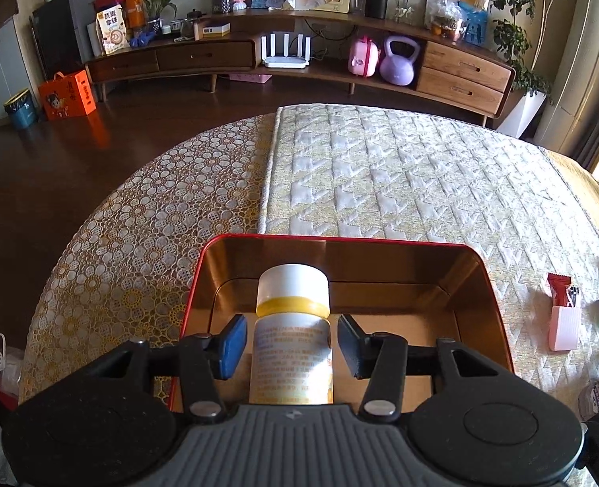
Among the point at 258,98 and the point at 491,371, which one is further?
the point at 258,98

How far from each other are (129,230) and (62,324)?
0.115m

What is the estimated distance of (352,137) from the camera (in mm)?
346

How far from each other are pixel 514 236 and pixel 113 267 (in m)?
0.414

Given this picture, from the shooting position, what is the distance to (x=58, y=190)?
1022mm

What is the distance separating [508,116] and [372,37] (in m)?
0.872

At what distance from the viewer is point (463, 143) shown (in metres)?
0.387

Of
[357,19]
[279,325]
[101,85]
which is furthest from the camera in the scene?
[101,85]

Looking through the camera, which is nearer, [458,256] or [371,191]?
[458,256]

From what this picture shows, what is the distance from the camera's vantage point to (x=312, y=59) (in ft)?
4.820

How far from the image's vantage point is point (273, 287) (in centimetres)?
14.5

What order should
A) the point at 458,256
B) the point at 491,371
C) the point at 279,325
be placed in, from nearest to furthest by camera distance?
the point at 491,371
the point at 279,325
the point at 458,256

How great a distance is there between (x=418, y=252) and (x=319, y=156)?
18.1 centimetres

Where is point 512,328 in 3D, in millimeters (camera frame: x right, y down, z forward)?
(189, 73, 206)

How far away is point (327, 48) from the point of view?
1.466 m

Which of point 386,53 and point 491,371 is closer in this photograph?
point 491,371

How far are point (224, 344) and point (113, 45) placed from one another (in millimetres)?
2065

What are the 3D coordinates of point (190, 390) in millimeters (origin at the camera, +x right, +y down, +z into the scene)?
(-26, 36, 63)

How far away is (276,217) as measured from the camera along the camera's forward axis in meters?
0.271

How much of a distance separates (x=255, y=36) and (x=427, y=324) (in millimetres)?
1575

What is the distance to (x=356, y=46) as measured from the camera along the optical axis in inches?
47.90

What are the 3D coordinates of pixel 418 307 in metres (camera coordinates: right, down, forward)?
(0.091, 0.049, 0.214)

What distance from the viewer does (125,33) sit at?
4.264 ft
